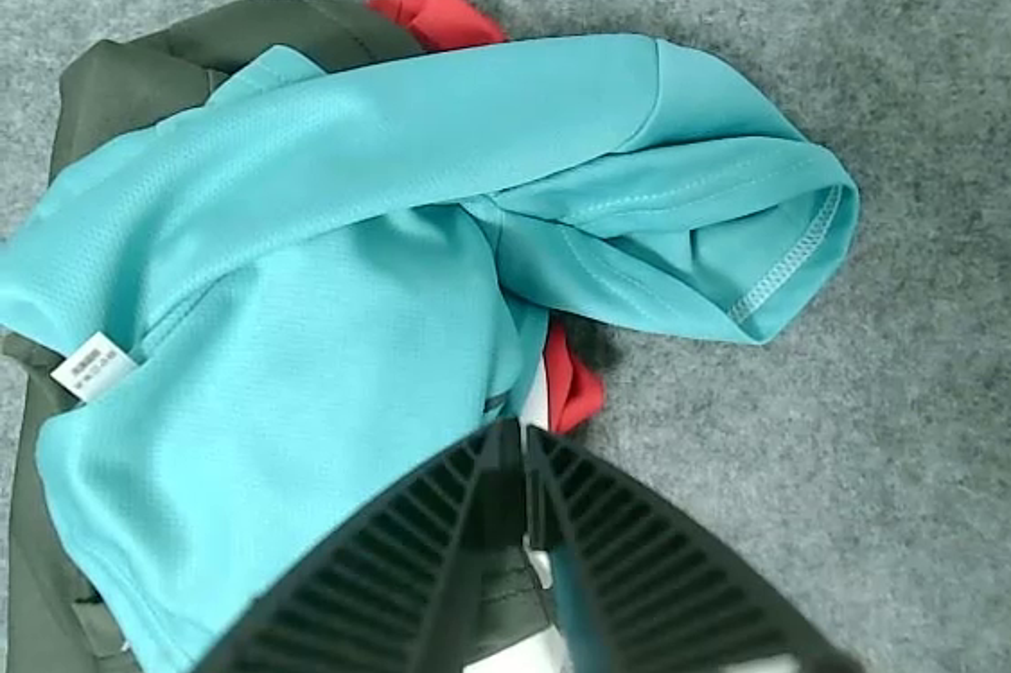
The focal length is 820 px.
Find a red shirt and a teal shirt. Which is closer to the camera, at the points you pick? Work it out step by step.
Red shirt: at (433, 18), depth ≈ 24.5 cm
Teal shirt: at (325, 230), depth ≈ 19.4 cm
Depths: 19.4 < 24.5
Answer: teal shirt
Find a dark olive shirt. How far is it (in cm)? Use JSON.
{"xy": [108, 87], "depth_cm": 21.7}
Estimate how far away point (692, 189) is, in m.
0.24
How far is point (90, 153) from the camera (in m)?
0.21
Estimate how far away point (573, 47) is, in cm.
22.7
